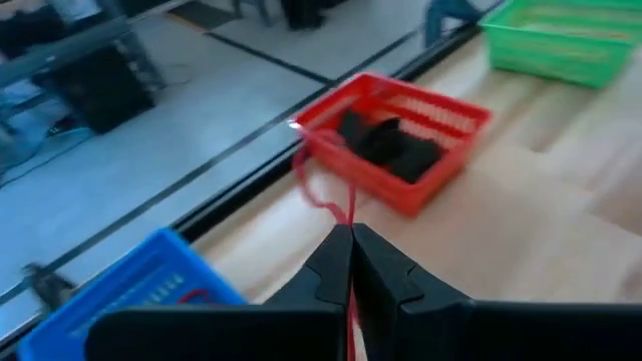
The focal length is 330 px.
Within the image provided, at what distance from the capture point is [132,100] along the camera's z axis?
8.035ft

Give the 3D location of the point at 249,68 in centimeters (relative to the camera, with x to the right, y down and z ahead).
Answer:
(-60.7, -94.4, 266.6)

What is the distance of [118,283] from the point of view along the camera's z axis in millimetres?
241

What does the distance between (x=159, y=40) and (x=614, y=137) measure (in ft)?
13.867

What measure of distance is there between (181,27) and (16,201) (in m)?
2.686

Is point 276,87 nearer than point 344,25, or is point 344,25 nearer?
point 276,87

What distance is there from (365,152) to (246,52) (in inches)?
115.97

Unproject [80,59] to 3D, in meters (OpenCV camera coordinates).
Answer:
(-1.616, -0.825, 2.143)

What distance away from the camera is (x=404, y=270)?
72 mm

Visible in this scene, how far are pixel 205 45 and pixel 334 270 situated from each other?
3660mm

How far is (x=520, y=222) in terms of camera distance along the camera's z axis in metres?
0.263

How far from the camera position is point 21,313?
4.443 ft

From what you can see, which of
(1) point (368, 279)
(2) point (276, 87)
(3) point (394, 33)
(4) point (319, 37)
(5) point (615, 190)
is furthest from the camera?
(4) point (319, 37)

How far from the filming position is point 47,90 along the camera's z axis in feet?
7.205

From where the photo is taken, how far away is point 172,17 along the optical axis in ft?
13.687

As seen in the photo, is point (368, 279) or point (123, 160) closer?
point (368, 279)

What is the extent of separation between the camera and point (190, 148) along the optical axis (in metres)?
2.004
